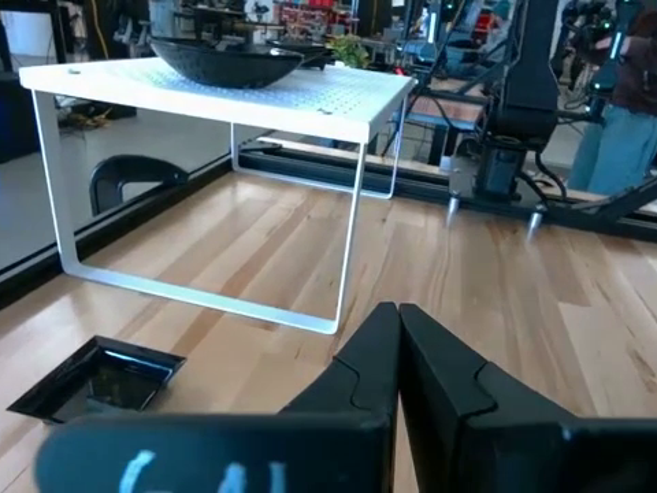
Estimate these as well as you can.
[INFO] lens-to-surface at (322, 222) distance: 0.51 m
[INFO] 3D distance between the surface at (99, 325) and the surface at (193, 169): 0.29 m
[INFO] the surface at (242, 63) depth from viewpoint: 0.30 m
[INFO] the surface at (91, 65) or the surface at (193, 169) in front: the surface at (91, 65)
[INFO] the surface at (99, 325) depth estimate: 0.32 m
